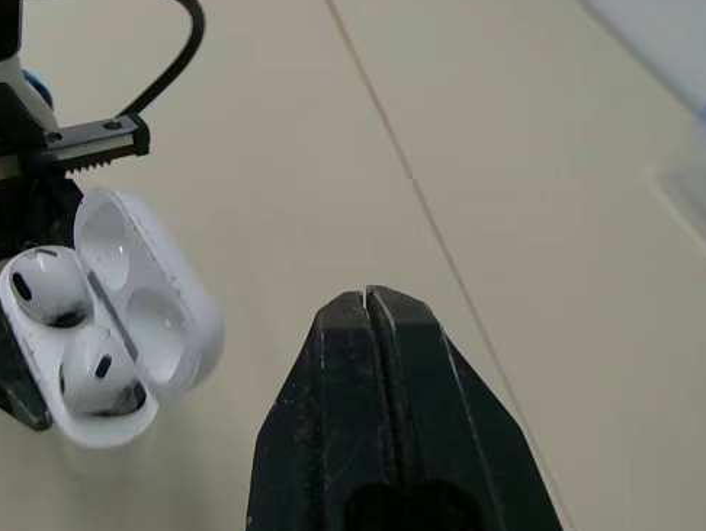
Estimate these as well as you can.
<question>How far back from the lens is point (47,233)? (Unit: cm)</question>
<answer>about 16 cm</answer>
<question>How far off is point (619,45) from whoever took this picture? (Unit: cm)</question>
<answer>about 74 cm</answer>
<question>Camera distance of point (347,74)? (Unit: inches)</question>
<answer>about 20 in</answer>
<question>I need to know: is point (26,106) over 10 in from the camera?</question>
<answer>no</answer>
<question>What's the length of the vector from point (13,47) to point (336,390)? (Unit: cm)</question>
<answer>about 14 cm</answer>
